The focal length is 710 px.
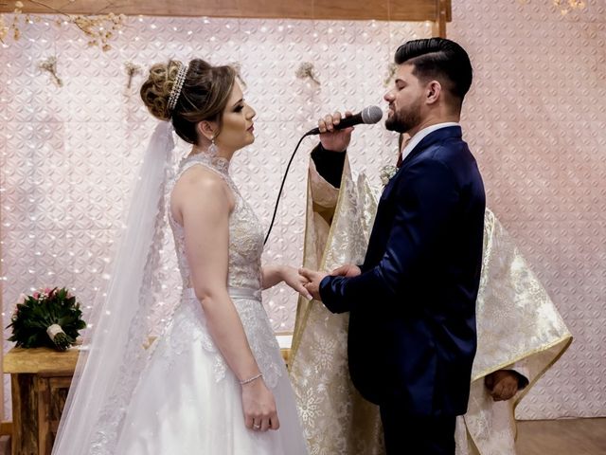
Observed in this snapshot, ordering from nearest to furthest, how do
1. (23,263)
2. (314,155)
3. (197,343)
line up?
(197,343) < (314,155) < (23,263)

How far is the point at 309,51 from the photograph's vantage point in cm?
480

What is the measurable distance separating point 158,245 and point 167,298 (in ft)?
8.48

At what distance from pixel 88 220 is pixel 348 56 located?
6.74 feet

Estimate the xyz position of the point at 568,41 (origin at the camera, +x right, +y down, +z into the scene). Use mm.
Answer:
(1863, -1305, 4988)

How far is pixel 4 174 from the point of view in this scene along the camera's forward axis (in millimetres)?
4602

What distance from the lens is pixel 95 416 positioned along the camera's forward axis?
206 cm

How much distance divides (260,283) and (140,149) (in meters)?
2.74

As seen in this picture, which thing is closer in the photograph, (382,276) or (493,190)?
(382,276)

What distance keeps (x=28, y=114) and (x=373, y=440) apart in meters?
3.29

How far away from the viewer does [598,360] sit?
16.4 feet

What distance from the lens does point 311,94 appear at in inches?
190

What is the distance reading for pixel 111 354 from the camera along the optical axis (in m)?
2.12

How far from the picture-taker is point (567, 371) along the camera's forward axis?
498 cm

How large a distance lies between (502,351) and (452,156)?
821mm

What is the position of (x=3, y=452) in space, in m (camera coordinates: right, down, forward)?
(-1.79, 1.34, 4.25)

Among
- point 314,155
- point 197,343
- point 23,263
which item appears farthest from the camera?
point 23,263

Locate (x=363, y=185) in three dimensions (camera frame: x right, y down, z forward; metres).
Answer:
(0.22, -0.15, 2.55)

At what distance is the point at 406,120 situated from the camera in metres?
2.22

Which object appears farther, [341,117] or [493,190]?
[493,190]

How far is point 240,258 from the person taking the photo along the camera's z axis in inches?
82.4

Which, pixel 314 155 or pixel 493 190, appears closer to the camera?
pixel 314 155

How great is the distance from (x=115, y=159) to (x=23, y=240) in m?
0.79
